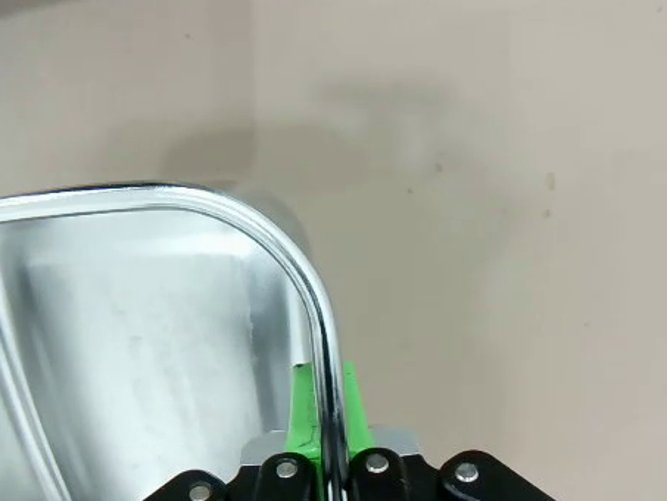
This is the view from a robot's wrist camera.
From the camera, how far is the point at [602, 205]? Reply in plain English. Maybe 34.7 centimeters.
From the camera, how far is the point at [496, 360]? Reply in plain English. Maybe 37.3 centimeters.
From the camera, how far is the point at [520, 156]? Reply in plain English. Maybe 34.4 centimeters.
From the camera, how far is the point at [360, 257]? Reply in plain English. Maybe 36.2 centimeters.
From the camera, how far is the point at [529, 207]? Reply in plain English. Maybe 35.0 centimeters.
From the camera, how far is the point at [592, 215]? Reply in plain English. Maybe 34.9 centimeters.
